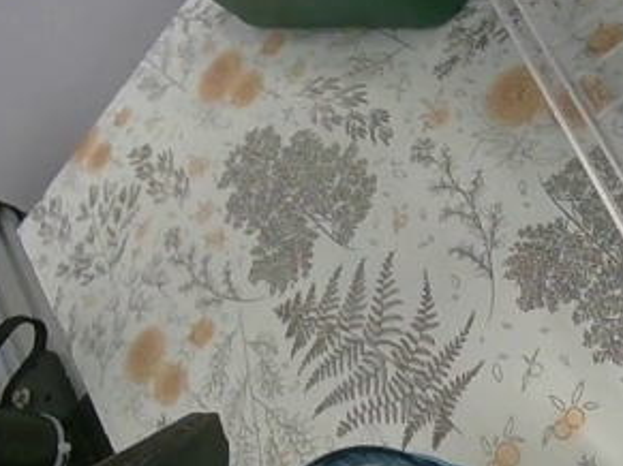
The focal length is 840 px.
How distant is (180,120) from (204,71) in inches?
1.68

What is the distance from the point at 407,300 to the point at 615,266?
11.9 centimetres

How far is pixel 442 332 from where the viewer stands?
0.423 m

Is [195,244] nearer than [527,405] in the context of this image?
No

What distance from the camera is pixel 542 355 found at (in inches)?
14.83

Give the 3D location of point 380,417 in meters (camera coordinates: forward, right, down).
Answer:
(0.427, 0.035, 0.095)

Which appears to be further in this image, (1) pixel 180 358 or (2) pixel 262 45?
(2) pixel 262 45

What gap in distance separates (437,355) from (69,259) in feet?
1.266

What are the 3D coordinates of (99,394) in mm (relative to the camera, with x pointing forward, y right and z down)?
(606, -145, 113)

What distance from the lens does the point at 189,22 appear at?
735 mm

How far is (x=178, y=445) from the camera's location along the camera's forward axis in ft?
0.417

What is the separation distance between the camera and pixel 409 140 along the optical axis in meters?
0.499

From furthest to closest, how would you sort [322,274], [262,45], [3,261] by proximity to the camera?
[3,261], [262,45], [322,274]

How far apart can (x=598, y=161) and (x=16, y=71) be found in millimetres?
546

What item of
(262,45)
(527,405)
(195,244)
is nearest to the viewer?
(527,405)

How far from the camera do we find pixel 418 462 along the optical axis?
0.282m

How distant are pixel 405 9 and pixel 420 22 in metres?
0.014

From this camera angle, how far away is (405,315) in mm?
444

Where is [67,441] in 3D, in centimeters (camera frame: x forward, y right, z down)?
(58.9, -16.3, 14.2)

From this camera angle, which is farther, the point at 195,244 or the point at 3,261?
the point at 3,261

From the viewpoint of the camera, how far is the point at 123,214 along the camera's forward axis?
681 millimetres

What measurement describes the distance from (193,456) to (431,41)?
42.7 centimetres

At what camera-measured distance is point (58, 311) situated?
0.687m
